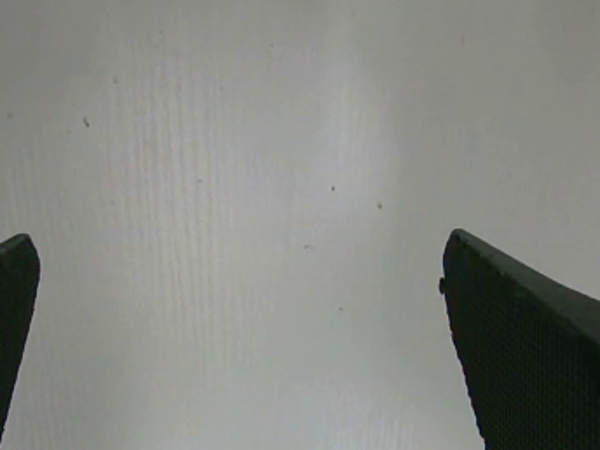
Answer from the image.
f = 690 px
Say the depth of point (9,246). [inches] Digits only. 5.2
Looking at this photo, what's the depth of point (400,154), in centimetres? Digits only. 32.9
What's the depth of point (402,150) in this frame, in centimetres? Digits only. 32.8
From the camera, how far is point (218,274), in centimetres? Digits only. 30.6
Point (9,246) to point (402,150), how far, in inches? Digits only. 8.9
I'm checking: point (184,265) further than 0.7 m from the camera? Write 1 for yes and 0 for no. 0
